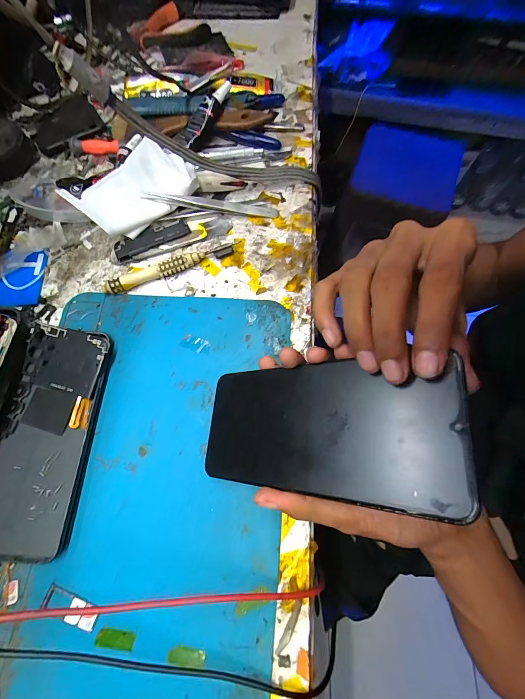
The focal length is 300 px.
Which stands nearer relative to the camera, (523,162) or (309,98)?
(309,98)

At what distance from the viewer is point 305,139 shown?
0.328 m

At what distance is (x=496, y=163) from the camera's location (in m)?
1.113

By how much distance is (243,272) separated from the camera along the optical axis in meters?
0.273

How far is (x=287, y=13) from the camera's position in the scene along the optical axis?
1.304ft

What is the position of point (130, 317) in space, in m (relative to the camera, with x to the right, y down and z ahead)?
(-0.115, -0.028, 0.262)

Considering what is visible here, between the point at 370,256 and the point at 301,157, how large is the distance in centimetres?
21.5

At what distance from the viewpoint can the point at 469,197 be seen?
1.233m

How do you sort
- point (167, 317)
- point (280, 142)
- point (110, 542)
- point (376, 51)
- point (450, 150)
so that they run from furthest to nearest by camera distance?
point (450, 150)
point (376, 51)
point (280, 142)
point (167, 317)
point (110, 542)

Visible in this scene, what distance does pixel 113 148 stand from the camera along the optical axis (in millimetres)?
324

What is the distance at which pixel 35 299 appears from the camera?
0.880 feet

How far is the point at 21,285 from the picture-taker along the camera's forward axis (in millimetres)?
274

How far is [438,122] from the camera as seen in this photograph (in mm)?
854

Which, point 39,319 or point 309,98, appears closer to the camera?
point 39,319

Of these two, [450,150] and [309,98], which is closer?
[309,98]

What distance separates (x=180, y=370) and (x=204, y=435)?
0.185 feet

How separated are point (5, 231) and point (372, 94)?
39.35 inches

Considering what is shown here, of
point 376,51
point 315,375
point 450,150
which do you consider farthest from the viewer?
point 450,150

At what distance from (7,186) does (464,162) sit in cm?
135.9

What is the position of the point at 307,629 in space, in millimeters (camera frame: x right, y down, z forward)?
(28, 176, 189)

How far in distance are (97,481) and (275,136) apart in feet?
1.216

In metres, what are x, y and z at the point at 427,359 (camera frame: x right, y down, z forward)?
(0.072, 0.004, 0.131)

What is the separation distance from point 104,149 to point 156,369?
26.0cm
